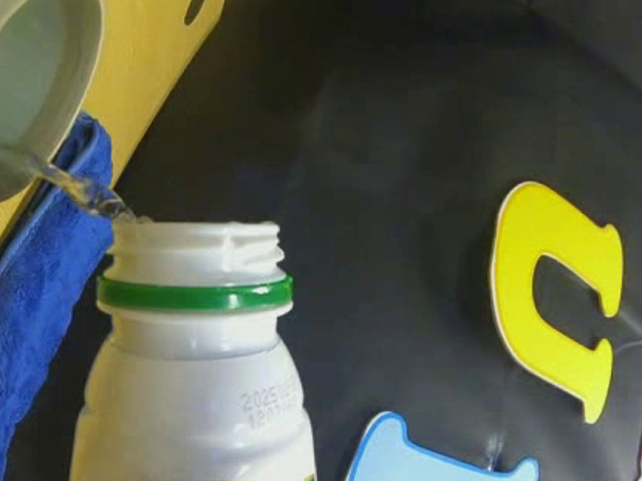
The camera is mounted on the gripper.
Prompt: Measure the bottle at pixel (194, 470) to the spot at (404, 370), straight line. [centimeters] Answer in JSON.
Response: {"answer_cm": 43.8}

Prompt: Measure the spot at (240, 184) to the spot at (514, 438), straight line. [centimeters] Answer in JSON.
Response: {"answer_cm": 44.8}

Prompt: Measure the spot at (223, 37) to the spot at (61, 416), straight line. [centimeters] Answer in JSON.
Response: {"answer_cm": 51.5}

Prompt: Measure the spot at (211, 460) to the spot at (229, 308), straight line. [centimeters] Answer in JSON.
Response: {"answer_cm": 3.0}

Prompt: Compute the depth of the bottle at pixel (194, 470) in camera coordinates. [centimeters] Answer in JSON.
Response: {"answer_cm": 7.2}

Prompt: How much more remote from the camera is the spot at (514, 438) than the spot at (61, 416) (centimeters)? Answer in JSON.
Response: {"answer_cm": 13.8}

Prompt: Could you check which is nearer to the camera, the spot at (229, 308) or the spot at (240, 184)? Answer in JSON.
Response: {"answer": "spot at (229, 308)"}

